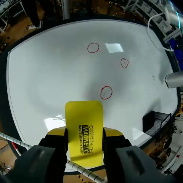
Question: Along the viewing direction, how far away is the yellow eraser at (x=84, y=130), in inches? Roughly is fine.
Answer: 3 inches

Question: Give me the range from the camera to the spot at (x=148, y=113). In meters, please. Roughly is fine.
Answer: 0.25 meters

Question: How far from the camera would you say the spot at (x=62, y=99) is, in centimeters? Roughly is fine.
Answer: 22 centimeters

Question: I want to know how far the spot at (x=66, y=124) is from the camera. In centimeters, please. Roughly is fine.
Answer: 9 centimeters

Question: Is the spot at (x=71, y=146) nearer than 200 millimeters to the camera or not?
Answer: Yes

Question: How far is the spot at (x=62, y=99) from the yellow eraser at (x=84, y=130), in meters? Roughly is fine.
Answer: 0.15 meters

